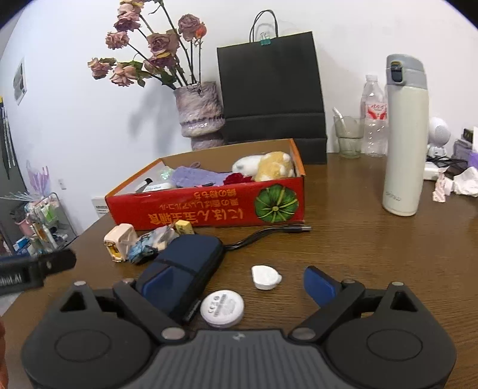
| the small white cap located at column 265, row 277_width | 3.1 centimetres |
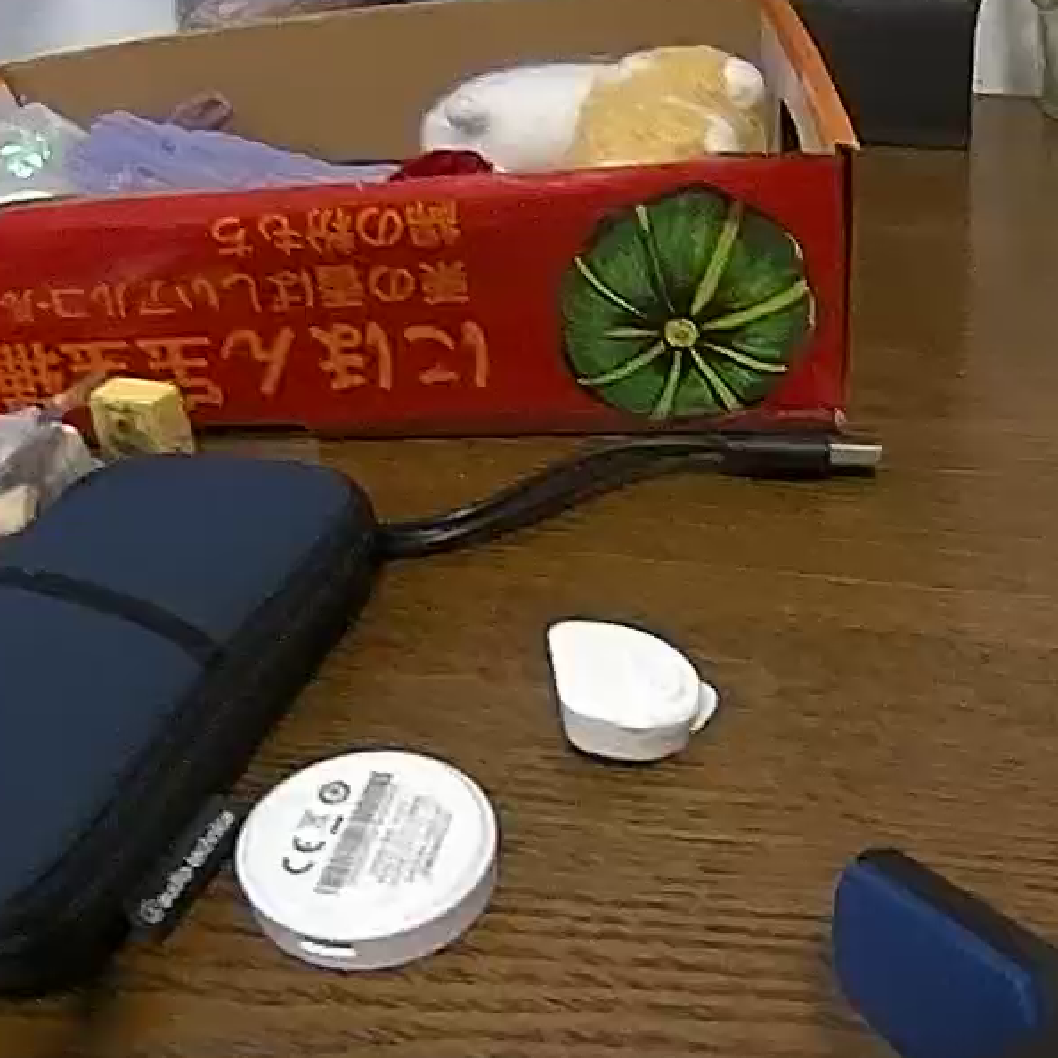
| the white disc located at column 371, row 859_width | 4.0 centimetres |
